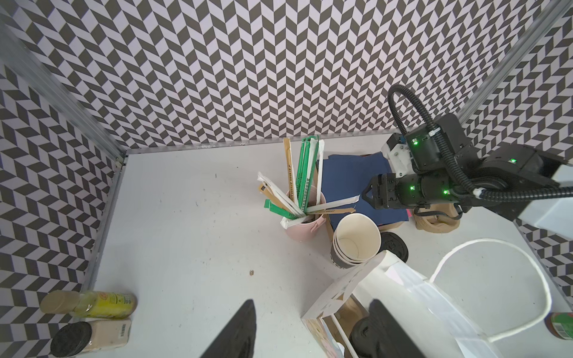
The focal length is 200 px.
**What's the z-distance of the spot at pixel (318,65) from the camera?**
52.0 cm

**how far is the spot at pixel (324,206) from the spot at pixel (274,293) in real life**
21.7 cm

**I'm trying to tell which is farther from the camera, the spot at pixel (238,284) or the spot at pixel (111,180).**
the spot at pixel (111,180)

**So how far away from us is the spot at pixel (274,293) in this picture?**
45.5 cm

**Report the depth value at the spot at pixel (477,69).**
62.9 cm

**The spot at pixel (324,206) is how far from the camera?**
43.7 cm

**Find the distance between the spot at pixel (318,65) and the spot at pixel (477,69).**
51.5 cm

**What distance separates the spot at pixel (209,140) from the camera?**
63.3 cm

